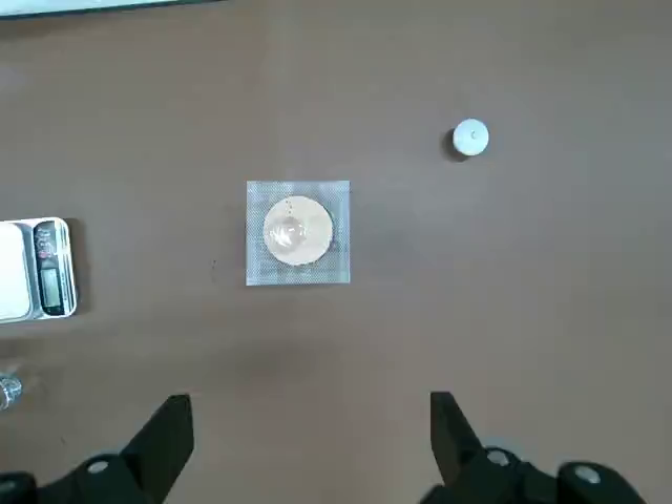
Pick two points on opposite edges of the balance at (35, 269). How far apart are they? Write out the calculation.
True size ≈ 14.5 cm
Opposite edges: (31, 220), (39, 318)
Size in pixels = √((39 - 31)² + (318 - 220)²) = 98 px
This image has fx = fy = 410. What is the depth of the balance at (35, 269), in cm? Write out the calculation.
Distance = focal length · true size / size in pixels = 410 · 14.5 / 98 = 60.7 cm
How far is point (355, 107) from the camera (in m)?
0.61
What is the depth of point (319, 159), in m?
0.61
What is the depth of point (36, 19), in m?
0.61
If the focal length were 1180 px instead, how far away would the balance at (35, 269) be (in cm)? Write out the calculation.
Distance = focal length · true size / size in pixels = 1180 · 14.5 / 98 = 174.6 cm
